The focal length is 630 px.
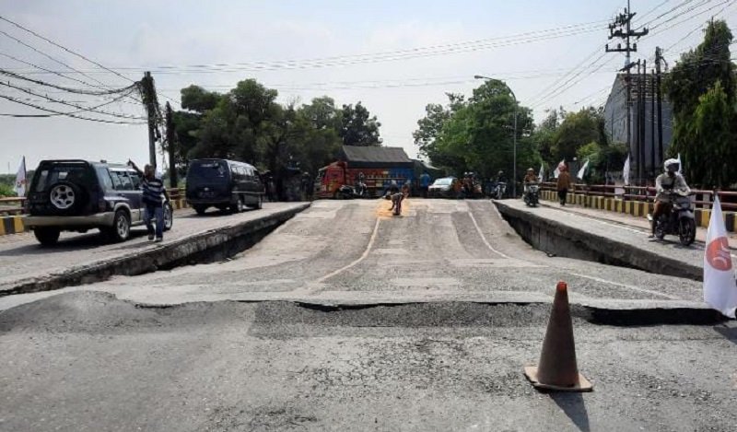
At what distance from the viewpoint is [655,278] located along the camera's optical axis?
368 inches

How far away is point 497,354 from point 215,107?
50204 millimetres

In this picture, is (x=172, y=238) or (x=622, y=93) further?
(x=622, y=93)

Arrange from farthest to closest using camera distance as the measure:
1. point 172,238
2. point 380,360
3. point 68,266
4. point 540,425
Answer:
point 172,238, point 68,266, point 380,360, point 540,425

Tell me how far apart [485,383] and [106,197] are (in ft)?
38.7

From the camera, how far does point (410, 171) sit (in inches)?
2163

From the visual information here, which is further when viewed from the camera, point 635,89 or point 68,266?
point 635,89

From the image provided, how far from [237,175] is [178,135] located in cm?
3078

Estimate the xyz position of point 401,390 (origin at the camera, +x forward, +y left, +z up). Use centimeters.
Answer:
(458, -24, -127)

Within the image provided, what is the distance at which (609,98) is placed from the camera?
210 feet

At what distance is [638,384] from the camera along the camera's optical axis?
15.4 ft

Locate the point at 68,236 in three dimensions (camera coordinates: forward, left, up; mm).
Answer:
(16641, 7976, -539)

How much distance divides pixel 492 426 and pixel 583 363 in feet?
5.10

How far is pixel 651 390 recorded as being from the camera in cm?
459

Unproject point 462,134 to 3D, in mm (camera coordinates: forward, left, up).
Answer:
(68812, -10285, 8917)

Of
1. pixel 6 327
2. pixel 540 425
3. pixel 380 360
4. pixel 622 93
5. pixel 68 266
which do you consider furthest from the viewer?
pixel 622 93

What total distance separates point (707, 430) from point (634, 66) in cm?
3937

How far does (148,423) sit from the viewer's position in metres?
4.02

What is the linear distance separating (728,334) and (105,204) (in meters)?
12.5

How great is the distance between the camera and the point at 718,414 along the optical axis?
4.19 meters

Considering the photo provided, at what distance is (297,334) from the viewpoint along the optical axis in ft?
19.6

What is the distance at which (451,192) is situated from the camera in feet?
141

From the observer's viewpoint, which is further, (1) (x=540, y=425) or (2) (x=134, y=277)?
(2) (x=134, y=277)
